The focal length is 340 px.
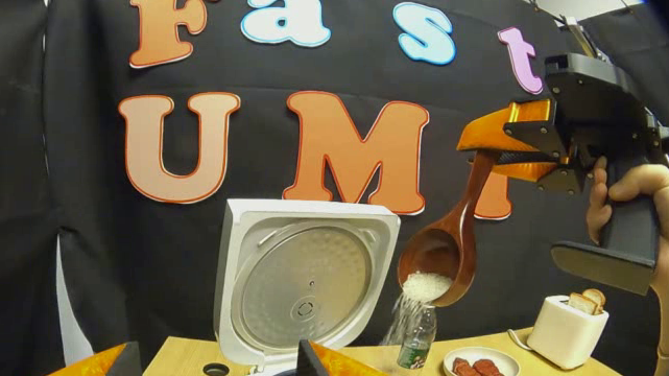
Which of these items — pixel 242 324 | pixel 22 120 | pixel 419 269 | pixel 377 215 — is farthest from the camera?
pixel 22 120

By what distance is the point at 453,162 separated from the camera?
864 mm

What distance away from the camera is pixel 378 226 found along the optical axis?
424mm

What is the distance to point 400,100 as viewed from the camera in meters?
0.841

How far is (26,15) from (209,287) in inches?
41.90

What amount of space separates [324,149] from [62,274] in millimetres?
830

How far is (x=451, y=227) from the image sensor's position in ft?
0.989

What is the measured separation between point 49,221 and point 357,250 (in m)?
0.831

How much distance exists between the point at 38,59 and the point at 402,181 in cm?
109.3

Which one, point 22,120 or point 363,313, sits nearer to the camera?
point 363,313

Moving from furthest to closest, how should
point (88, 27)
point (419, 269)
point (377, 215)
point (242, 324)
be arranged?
point (88, 27)
point (377, 215)
point (242, 324)
point (419, 269)

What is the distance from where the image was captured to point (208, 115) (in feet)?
2.496

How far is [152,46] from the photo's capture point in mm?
744

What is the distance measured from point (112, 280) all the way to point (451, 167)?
40.69 inches

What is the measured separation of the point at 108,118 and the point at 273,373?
0.834m

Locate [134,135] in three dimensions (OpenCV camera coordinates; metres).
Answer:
(-0.506, -0.168, 0.742)

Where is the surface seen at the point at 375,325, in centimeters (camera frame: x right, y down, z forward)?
(13.6, 40.8, 84.0)

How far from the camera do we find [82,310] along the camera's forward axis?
2.262ft

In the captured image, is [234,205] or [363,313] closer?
[234,205]

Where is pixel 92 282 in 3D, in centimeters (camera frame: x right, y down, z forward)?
(-67.7, 31.2, 73.4)

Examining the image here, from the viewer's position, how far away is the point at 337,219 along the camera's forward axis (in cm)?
39.2

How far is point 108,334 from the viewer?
0.741 m
